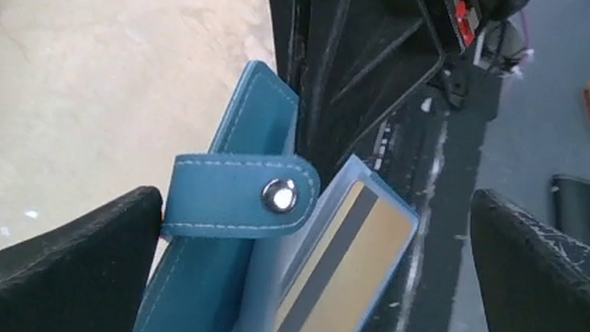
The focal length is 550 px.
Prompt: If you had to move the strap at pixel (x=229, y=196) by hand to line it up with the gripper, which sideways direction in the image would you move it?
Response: right

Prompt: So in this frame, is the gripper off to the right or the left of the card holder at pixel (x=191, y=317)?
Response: right

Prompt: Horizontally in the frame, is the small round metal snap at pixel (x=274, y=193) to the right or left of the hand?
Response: left

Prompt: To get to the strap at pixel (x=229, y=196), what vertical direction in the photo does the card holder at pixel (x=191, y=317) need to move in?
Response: up

